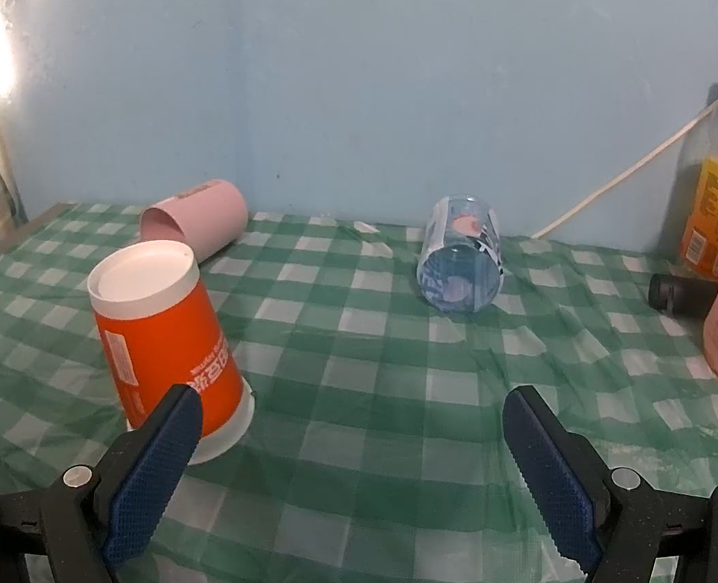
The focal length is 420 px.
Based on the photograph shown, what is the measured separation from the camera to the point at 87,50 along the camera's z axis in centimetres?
43.0

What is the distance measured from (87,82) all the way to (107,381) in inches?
18.02

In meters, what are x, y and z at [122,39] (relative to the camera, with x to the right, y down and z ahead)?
(-0.312, -0.330, 0.418)

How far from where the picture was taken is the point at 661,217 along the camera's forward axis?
414 millimetres

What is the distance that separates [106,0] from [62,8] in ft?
0.326

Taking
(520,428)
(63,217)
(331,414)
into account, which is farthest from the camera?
(63,217)

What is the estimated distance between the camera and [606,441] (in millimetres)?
227

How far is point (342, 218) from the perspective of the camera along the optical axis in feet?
1.661

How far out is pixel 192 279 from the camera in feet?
0.649

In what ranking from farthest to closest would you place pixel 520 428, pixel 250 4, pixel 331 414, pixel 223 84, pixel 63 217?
pixel 63 217, pixel 223 84, pixel 250 4, pixel 331 414, pixel 520 428

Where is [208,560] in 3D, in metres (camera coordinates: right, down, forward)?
(-0.076, 0.137, 0.173)

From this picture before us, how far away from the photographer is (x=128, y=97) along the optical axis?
0.464 m

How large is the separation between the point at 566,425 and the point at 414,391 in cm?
10.6

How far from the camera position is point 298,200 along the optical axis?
506 mm

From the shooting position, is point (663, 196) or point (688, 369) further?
point (663, 196)

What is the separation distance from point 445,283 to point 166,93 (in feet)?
1.363

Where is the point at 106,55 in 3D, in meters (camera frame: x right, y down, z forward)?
(-0.346, -0.320, 0.433)

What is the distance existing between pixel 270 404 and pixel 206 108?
1.238ft

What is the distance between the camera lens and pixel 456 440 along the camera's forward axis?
24.2cm

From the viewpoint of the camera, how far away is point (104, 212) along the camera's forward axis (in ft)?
1.744

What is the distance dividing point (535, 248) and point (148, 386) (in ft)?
1.331

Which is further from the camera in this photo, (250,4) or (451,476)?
(250,4)
